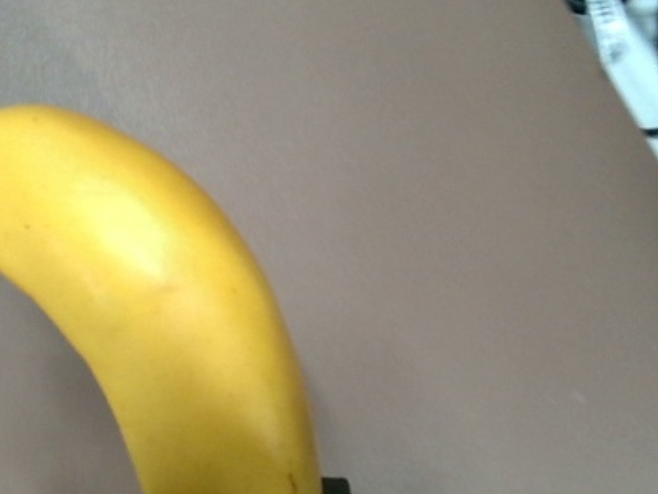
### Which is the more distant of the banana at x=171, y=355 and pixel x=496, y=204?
pixel x=496, y=204

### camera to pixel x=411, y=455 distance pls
26.3 cm

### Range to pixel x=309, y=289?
25.6 cm

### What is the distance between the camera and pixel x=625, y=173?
28.6 cm

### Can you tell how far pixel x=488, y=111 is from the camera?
27.4 cm

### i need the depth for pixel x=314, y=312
25.7 cm

